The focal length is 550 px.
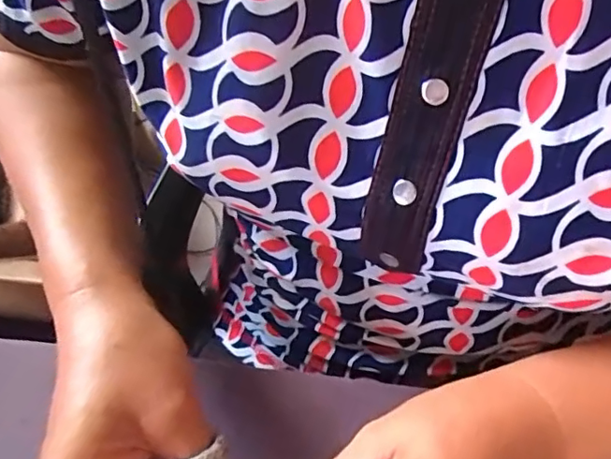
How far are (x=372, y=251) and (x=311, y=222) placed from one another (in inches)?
1.27

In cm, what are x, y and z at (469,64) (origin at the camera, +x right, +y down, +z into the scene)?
(6.0, -6.1, 19.7)

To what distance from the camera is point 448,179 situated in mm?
217

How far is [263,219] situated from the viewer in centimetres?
28.2

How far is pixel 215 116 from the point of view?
243mm

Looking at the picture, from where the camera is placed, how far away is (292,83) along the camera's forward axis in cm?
22.4

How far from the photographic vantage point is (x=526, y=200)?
204 millimetres

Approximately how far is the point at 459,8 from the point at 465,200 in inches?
2.87

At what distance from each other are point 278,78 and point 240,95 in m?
0.02

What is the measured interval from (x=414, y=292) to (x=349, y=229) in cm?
6.4

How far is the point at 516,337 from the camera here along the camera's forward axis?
302 millimetres

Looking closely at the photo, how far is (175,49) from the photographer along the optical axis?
23.7cm

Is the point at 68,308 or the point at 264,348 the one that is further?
the point at 264,348

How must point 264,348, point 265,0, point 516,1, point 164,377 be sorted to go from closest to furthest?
1. point 516,1
2. point 265,0
3. point 164,377
4. point 264,348

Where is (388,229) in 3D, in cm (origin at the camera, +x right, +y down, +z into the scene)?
(3.7, 0.0, 23.8)

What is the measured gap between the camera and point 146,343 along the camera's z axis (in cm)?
24.2

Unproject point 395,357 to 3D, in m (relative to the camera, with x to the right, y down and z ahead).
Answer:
(0.059, 0.082, 0.352)

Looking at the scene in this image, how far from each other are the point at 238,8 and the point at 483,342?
218 millimetres

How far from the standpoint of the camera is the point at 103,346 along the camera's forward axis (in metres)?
0.24

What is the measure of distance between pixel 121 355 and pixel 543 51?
204mm

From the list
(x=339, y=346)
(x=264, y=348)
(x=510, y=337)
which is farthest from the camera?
(x=264, y=348)

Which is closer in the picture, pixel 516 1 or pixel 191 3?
pixel 516 1

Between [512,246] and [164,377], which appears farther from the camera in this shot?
[164,377]
